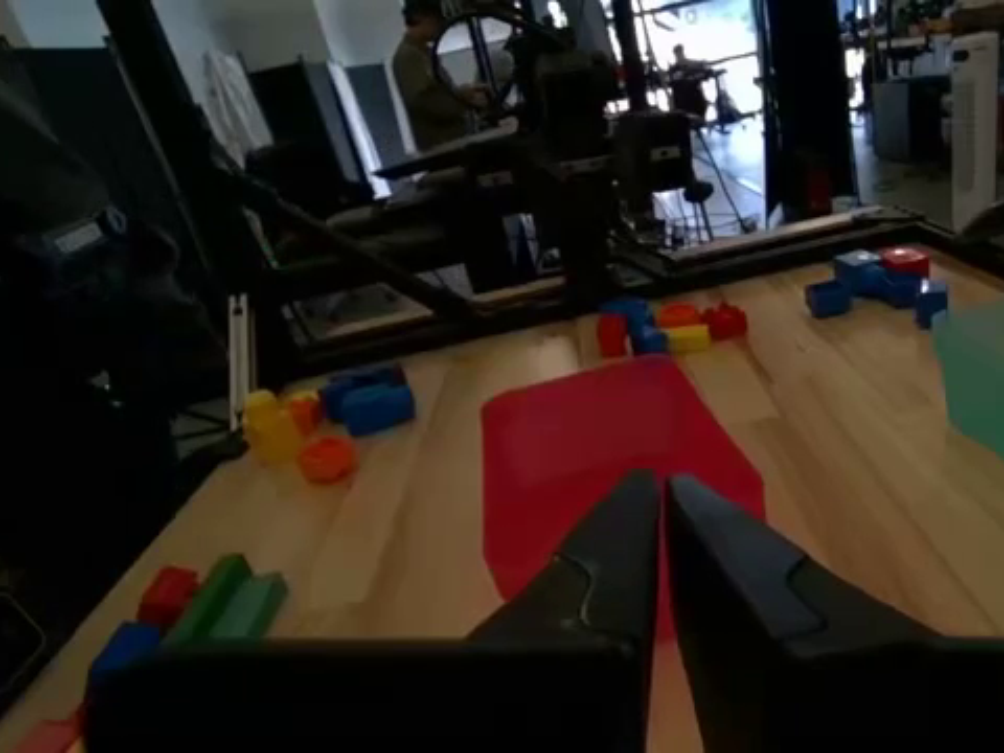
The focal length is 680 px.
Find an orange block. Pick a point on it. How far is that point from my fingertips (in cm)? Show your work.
Where the fingertips would meet: pixel (668, 498), depth ≈ 10.9 cm
Orange block: pixel (327, 461), depth ≈ 52.7 cm
Ahead = object depth - fingertip depth = 52.7 - 10.9 = 41.8 cm
Right of the fingertips ≈ -22.4 cm
Down from the fingertips ≈ 4.3 cm
Distance = √(ahead² + right² + down²) = √(41.8² + (-22.4)² + 4.3²) = 47.6 cm
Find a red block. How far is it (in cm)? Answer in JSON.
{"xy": [168, 595], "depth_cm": 38.1}
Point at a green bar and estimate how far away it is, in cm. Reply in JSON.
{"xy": [229, 574], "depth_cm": 39.8}
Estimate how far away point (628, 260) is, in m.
0.794
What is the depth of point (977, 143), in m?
2.948
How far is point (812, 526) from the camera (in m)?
0.367
